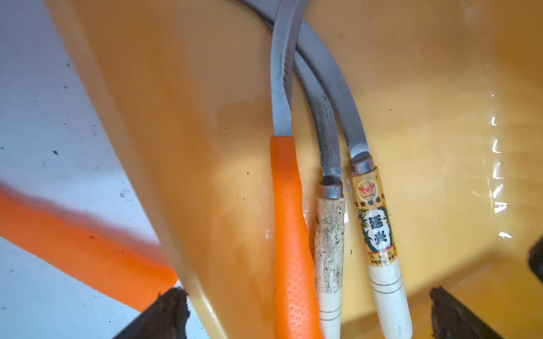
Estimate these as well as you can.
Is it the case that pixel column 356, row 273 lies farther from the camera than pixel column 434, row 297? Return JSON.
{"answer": true}

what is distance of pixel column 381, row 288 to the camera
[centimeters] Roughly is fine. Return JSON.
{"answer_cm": 17}

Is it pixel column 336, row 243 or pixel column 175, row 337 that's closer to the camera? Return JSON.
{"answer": "pixel column 175, row 337"}

